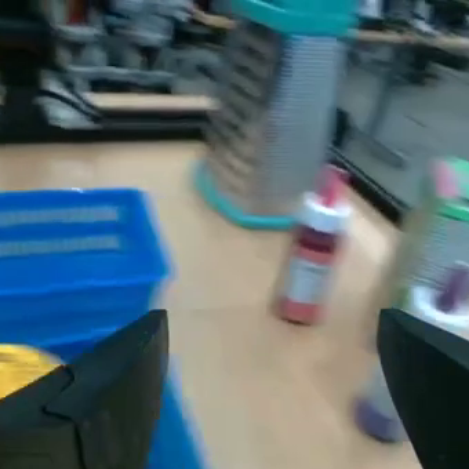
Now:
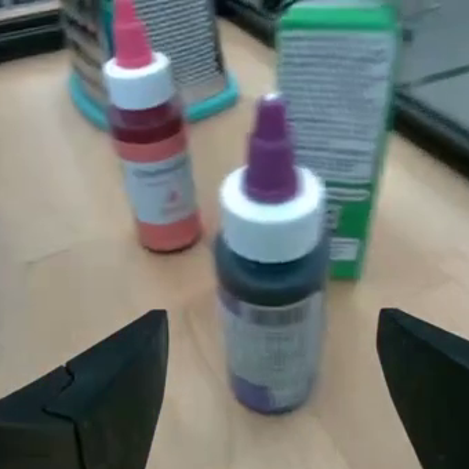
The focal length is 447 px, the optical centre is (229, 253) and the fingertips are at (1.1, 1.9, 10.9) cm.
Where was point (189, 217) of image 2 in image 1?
[319, 303]
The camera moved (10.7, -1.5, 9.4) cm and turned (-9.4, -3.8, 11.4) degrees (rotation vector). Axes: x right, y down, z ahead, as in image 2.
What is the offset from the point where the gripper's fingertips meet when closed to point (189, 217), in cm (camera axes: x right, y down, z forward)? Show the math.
Match in image 1: (319, 303)
Lens distortion: small
Without the rotation = (319, 303) rotated by (9.4, 3.8, -11.4) degrees = (351, 208)
Shift in x = 351 - 189 = 162 px
Pixels from centre = 351 - 229 = 122 px
Depth = (focal length · move right - pixels from centre · move ahead) / shift = (447 · 10.7 - 122 · 9.4) / 162 = (4782.9 - 1146.8) / 162 = 3636.1 / 162 = 22.4 cm
Right of the camera = (x - centre x) · depth / focal length = (189 - 229) · 22.4 / 447 = -2.0 cm
Down from the camera = (y - centre y) · depth / focal length = (217 - 253) · 22.4 / 447 = -1.8 cm
From the fingertips = (right, down, depth) - fingertips = (-2.0, -1.8, 22.4) - (1.1, 1.9, 10.9) = (-3.1, -3.7, 11.5) cm
Would closing now pinch that exact spot? no
